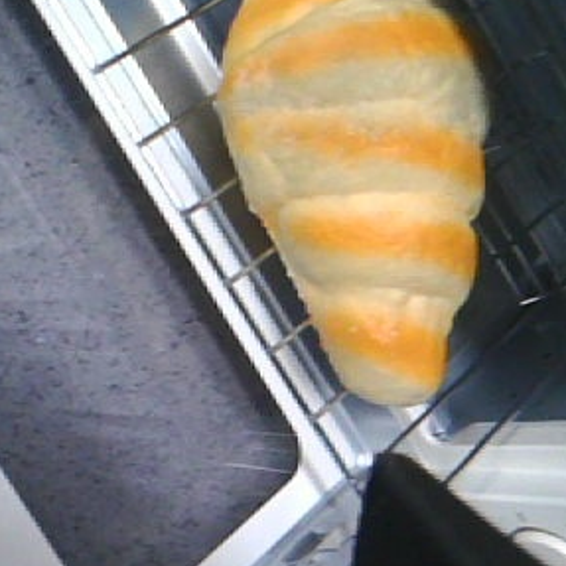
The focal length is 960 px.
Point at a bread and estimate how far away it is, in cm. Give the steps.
Position in the image: (350, 101)
Endpoints: (245, 196), (478, 75)
Apparent span = √((478 − 245)² + (196 − 75)²) = 263 px
Physical span ≈ 6.6 cm
Distance from the camera = focal length × physical span ÷ apparent span = 960 × 6.6 ÷ 263 = 24.1 cm
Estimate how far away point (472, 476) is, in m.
0.319
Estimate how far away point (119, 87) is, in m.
0.304
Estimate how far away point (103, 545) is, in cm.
31.3
